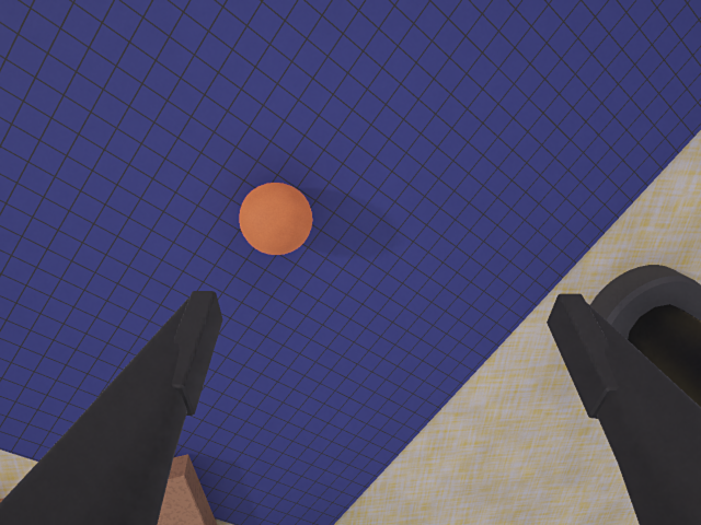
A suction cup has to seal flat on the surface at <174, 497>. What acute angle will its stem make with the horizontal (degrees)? 90
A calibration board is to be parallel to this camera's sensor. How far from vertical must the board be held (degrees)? 64
